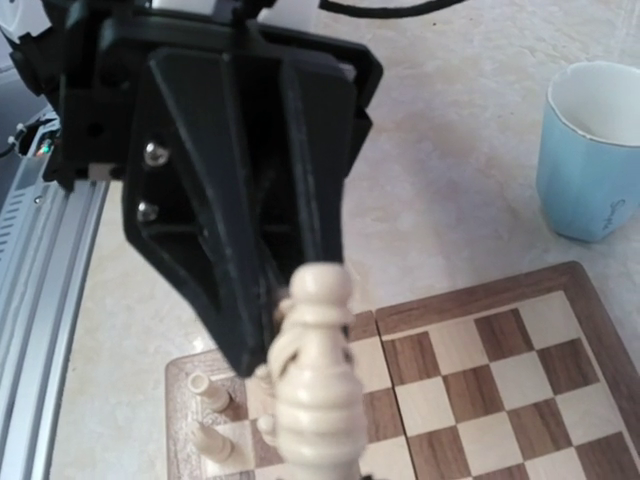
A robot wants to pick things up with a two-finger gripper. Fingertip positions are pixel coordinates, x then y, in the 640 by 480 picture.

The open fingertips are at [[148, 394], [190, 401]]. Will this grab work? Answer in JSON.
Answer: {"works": false, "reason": "misses"}

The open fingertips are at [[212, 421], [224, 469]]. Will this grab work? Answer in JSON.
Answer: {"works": true}

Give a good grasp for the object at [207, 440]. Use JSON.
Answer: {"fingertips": [[191, 447], [243, 445]]}

